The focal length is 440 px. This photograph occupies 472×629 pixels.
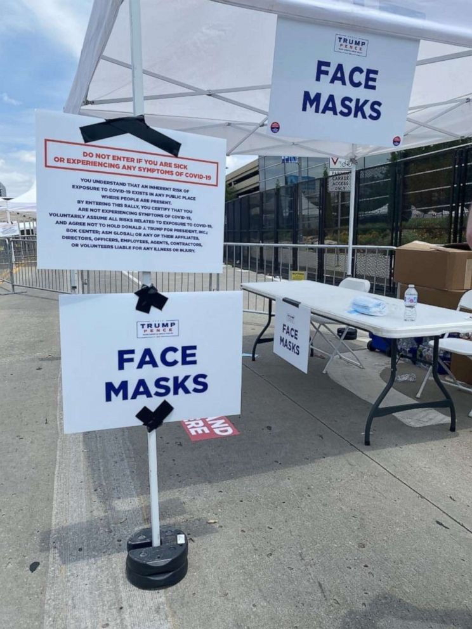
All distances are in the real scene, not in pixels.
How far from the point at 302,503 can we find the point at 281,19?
2.94m

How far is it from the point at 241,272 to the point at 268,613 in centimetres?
758

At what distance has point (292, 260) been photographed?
1268cm

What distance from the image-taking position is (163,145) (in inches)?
76.9

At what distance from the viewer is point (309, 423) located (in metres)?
3.81

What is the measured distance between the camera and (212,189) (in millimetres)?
2086

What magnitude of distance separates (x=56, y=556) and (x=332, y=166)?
7.46m

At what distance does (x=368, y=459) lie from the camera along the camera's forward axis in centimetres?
321

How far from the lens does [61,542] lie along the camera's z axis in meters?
2.34

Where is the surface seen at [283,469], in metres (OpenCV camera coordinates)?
(0.33, 1.07, 3.06)

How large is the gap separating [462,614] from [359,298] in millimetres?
2438

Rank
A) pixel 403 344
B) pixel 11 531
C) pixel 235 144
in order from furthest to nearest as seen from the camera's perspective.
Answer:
pixel 235 144 > pixel 403 344 > pixel 11 531

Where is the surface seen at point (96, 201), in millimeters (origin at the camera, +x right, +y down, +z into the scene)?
(-592, -479, 1878)

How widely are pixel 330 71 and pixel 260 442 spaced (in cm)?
270

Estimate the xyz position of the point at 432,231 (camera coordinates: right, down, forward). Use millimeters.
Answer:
(3475, -1461, 7828)

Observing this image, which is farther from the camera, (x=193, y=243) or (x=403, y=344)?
(x=403, y=344)

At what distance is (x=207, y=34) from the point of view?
3951mm

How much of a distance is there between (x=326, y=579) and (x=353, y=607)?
18cm

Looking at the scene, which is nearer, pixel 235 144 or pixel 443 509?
pixel 443 509

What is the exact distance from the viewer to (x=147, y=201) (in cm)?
196

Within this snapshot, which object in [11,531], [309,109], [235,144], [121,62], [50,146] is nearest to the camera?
[50,146]

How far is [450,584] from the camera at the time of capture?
2.07 metres

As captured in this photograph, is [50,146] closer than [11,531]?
Yes
